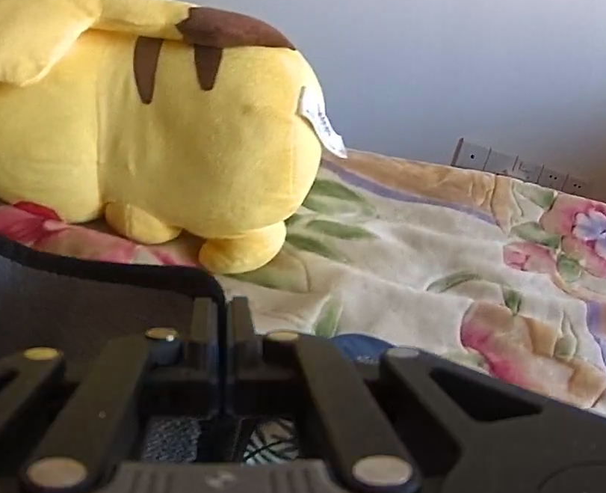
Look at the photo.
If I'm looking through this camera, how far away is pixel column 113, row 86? about 445 mm
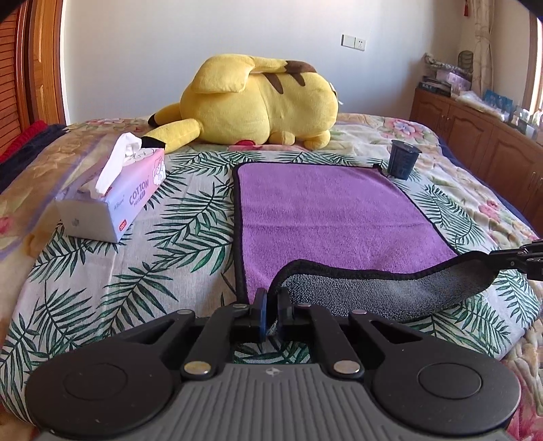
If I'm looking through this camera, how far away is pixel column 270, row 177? about 370 mm
